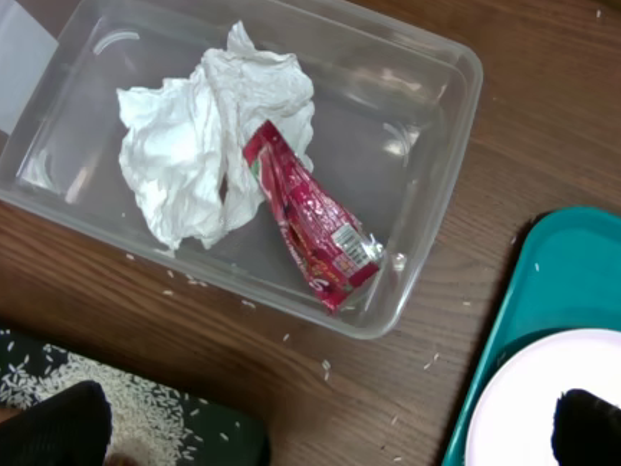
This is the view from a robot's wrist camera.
How far into the scene is pixel (247, 58), counting from the camera?
Options: 220 mm | 137 mm | 86 mm | 353 mm
353 mm
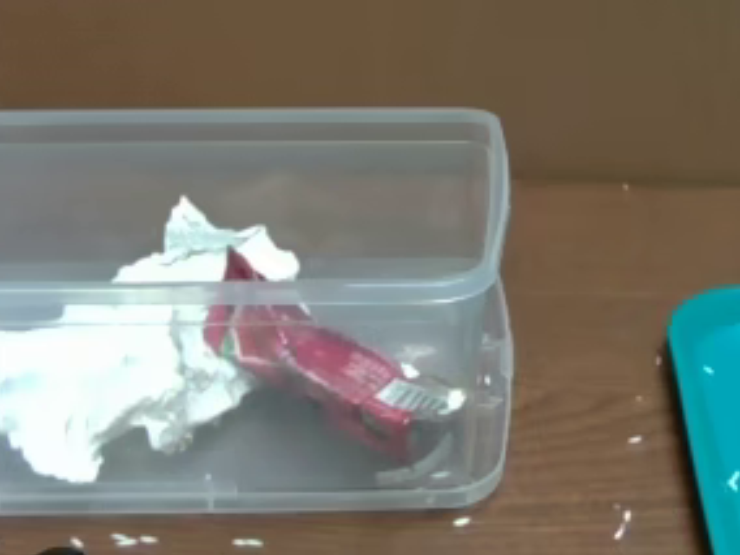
How far into the scene is pixel (704, 274), counting from the camera?
Options: 477 mm | 687 mm | 988 mm
477 mm
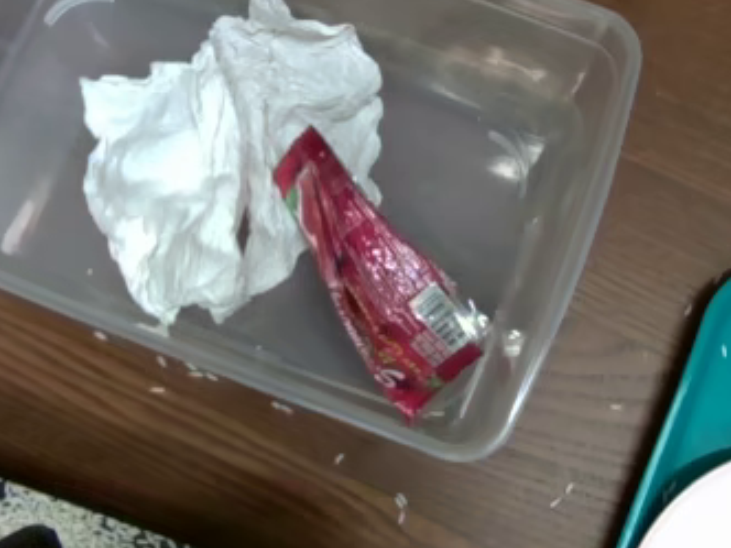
How far into the scene is pixel (650, 20), counting from the camera?
Options: 701 mm | 396 mm
396 mm
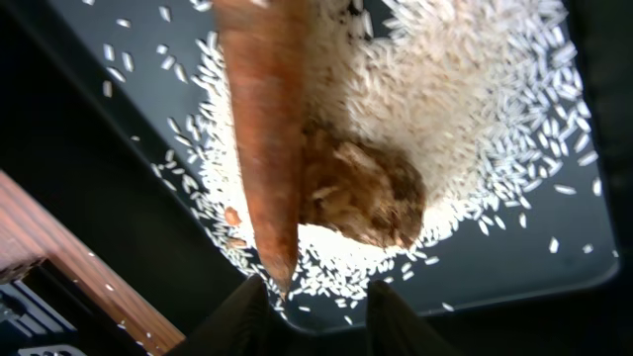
How far into the scene is pixel (261, 134), counting from the camera?
Options: 54 mm | 98 mm | 29 mm
98 mm
